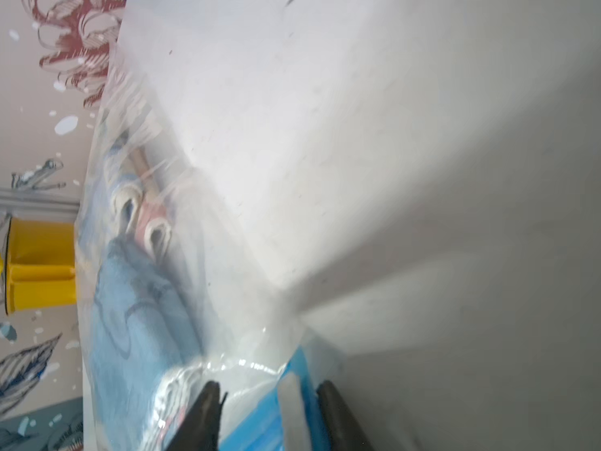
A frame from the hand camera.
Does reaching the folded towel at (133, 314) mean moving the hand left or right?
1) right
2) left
2)
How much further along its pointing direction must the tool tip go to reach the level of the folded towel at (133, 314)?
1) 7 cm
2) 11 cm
1)
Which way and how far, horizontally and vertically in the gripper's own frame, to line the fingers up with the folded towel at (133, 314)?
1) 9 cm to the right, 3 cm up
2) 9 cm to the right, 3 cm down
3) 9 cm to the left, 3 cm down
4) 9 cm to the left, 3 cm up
3)
